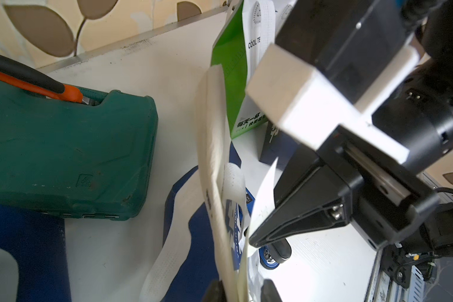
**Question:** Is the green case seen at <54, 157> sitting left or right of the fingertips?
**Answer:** Left.

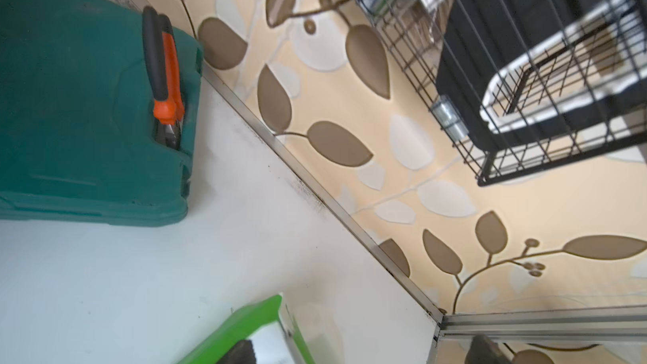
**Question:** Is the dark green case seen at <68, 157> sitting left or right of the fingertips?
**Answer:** Left.

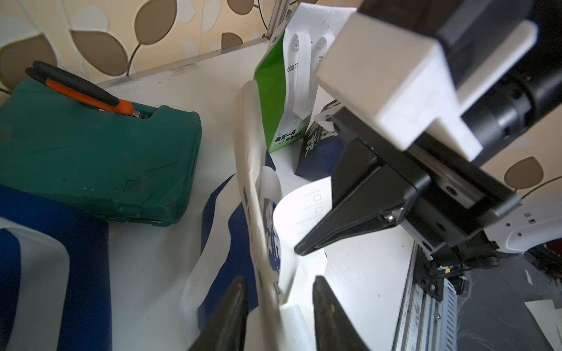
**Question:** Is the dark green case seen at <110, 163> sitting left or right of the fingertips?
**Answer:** Left.

